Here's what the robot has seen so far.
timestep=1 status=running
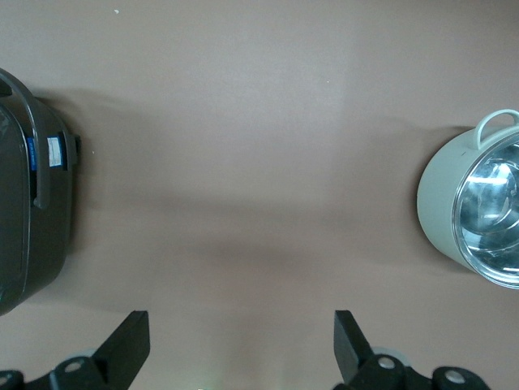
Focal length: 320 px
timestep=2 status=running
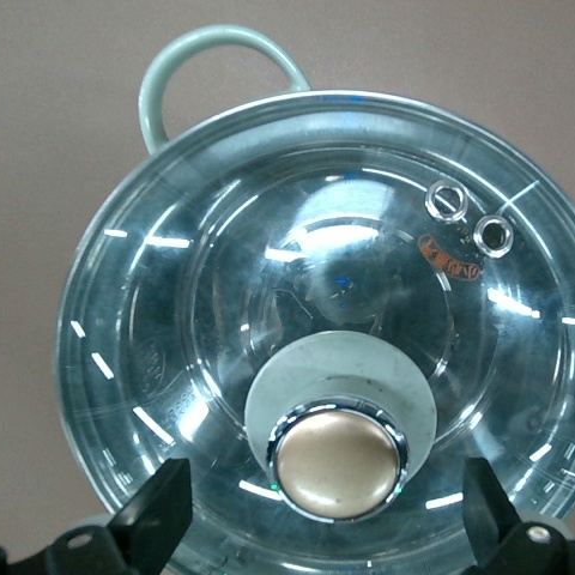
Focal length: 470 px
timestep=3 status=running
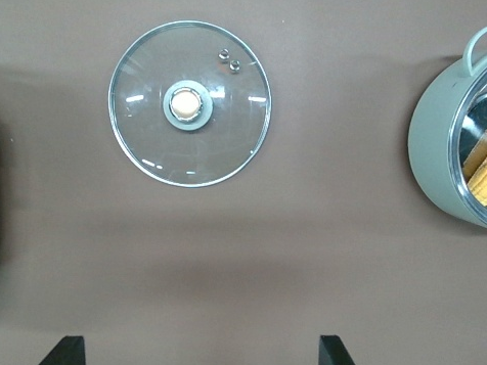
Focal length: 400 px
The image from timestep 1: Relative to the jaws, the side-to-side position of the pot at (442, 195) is 29 centimeters right.
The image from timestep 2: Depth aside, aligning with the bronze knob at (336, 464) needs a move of 0 centimeters right and 1 centimeter up.
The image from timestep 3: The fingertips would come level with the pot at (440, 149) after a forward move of 33 centimeters.
